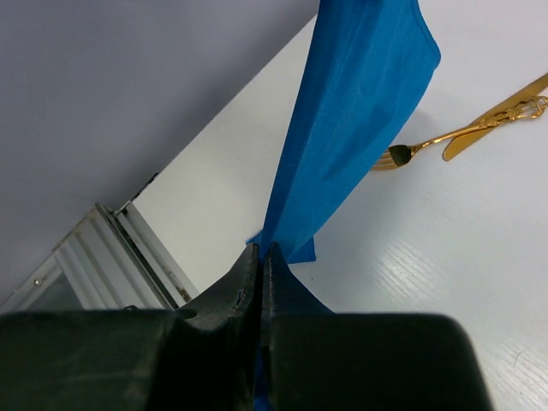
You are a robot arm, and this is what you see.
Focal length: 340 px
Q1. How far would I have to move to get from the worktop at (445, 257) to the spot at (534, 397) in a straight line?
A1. 128 millimetres

